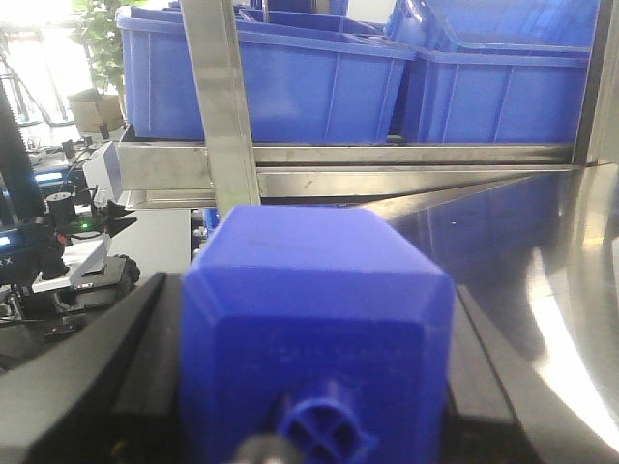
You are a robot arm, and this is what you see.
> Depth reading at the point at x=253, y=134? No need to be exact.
0.78 meters
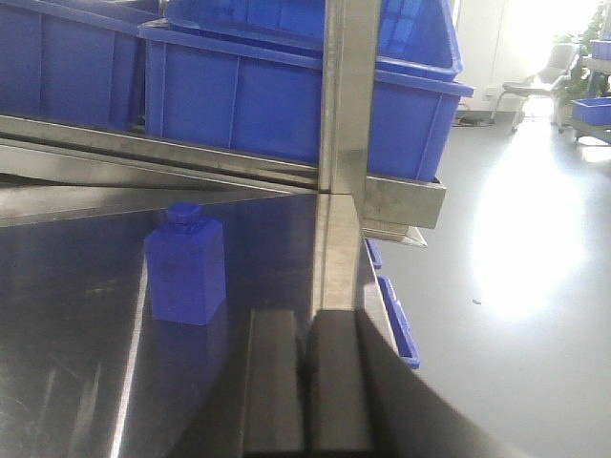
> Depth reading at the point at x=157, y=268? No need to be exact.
0.35 meters
